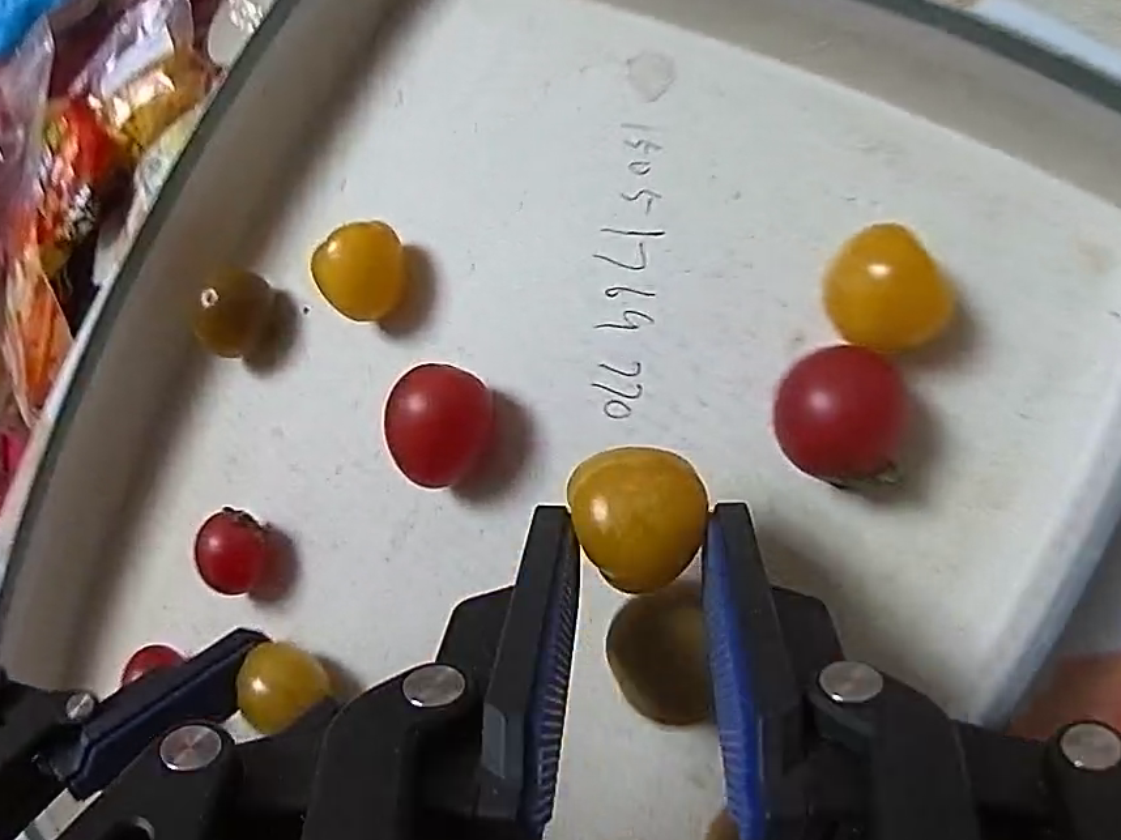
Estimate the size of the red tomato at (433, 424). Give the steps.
Actual size ≈ 2.1 cm
Opposite edges: (385, 409), (488, 443)
Size in pixels = sqrt((488 - 385)^2 + (443 - 409)^2) = 108 px
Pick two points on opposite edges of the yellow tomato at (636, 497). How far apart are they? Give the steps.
Actual size ≈ 2.2 cm
Opposite edges: (620, 449), (665, 584)
Size in pixels = sqrt((665 - 620)^2 + (584 - 449)^2) = 142 px
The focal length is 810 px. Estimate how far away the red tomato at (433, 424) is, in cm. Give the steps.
Depth = focal length * actual size / size in pixels = 810 * 2.1 / 108 = 15.8 cm
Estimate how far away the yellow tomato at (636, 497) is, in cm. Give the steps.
Depth = focal length * actual size / size in pixels = 810 * 2.2 / 142 = 12.5 cm
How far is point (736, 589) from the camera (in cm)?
9.7
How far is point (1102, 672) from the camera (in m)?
0.119
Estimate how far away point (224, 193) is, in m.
0.193
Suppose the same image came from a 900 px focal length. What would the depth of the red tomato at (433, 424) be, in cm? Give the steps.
Depth = focal length * actual size / size in pixels = 900 * 2.1 / 108 = 17.5 cm
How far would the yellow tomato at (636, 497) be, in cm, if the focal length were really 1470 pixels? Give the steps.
Depth = focal length * actual size / size in pixels = 1470 * 2.2 / 142 = 22.8 cm
